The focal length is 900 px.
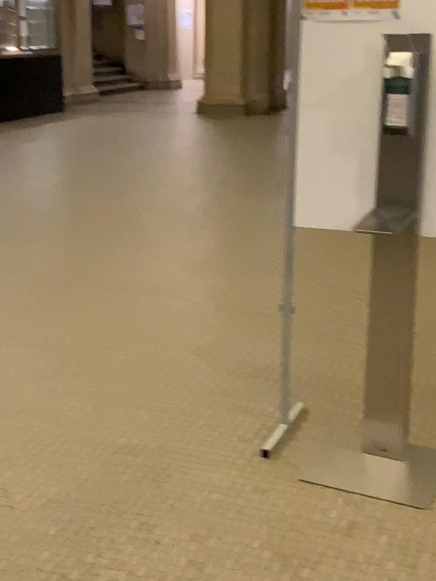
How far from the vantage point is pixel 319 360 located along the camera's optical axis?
383 centimetres

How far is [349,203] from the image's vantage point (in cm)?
288

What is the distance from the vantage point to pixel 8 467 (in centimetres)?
290

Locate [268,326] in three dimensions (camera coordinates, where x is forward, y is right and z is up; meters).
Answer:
(4.23, 0.23, -0.17)

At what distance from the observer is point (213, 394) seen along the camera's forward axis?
3.50 meters

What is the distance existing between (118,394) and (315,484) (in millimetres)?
961

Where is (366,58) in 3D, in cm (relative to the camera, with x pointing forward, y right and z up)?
(277, 45, 71)

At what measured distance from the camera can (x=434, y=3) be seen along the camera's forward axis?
8.66 feet

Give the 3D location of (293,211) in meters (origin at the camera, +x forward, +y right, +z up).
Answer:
(2.94, 0.24, 0.25)

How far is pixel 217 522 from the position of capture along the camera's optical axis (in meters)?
2.61

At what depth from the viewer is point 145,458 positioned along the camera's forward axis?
9.80ft

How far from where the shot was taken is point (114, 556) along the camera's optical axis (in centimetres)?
243

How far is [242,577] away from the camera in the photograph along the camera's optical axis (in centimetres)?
235

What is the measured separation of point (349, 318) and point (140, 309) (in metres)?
1.01
